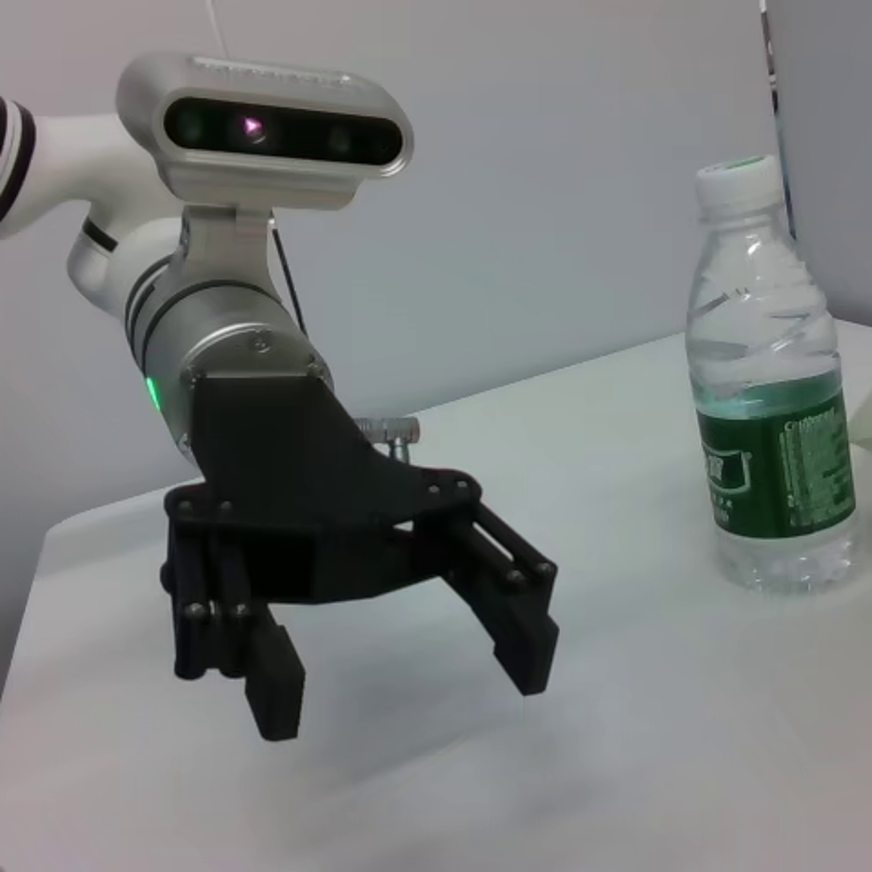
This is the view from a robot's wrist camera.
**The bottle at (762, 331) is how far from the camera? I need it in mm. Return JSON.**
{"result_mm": 429}

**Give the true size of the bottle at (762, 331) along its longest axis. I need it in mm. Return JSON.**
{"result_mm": 177}

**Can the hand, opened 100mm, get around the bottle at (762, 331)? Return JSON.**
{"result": true}

